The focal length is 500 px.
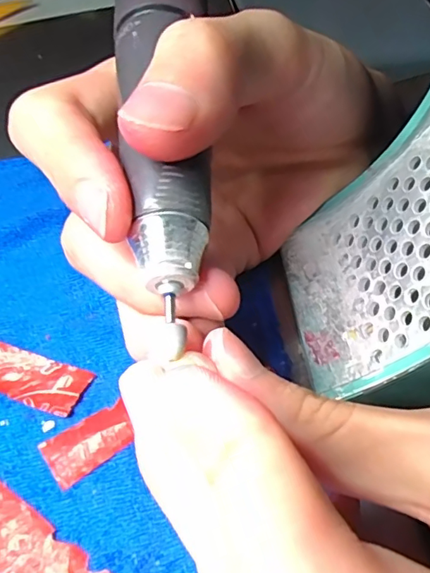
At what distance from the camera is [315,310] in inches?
6.72

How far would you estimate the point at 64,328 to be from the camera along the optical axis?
0.190m

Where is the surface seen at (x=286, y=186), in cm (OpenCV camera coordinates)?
(2.7, -3.6, 17.9)

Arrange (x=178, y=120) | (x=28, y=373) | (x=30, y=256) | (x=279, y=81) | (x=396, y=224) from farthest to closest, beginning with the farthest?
(x=30, y=256) → (x=28, y=373) → (x=396, y=224) → (x=279, y=81) → (x=178, y=120)

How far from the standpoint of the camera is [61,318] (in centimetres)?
19.3

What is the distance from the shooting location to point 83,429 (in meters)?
0.165

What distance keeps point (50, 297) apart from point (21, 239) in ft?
0.103

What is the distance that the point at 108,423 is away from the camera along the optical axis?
0.164m

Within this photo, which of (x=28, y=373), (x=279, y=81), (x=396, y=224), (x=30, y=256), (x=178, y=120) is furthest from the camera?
(x=30, y=256)

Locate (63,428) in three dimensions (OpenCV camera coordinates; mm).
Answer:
(-45, 44, 167)

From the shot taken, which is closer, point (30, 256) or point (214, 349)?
point (214, 349)

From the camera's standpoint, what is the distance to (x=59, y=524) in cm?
15.1

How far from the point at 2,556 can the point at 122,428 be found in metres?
0.043

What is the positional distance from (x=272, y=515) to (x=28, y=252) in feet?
0.561

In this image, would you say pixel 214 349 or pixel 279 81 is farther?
pixel 279 81

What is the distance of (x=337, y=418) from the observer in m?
0.104

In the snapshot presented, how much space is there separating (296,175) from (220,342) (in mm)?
91

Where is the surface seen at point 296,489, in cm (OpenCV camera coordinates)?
(1.2, 2.9, 7.1)

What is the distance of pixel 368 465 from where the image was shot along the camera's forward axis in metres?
0.100

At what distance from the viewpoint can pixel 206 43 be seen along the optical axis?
0.363 feet

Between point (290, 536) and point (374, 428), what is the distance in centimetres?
4.5

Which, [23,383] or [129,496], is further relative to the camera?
[23,383]

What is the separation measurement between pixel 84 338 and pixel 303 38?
122mm
